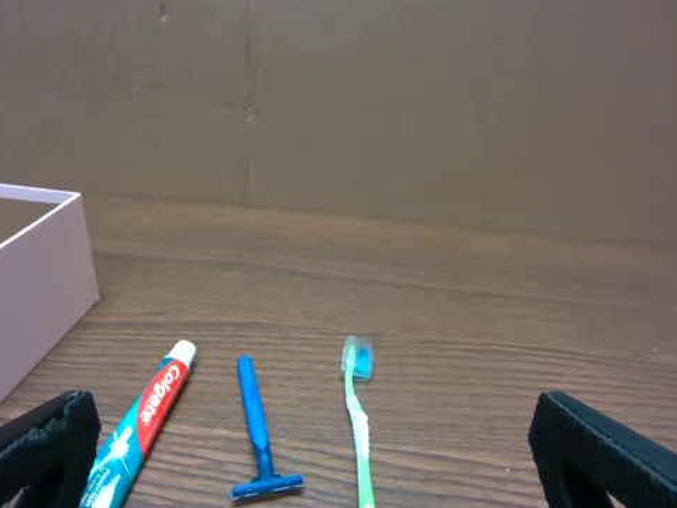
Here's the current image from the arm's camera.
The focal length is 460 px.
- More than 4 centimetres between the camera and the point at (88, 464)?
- Yes
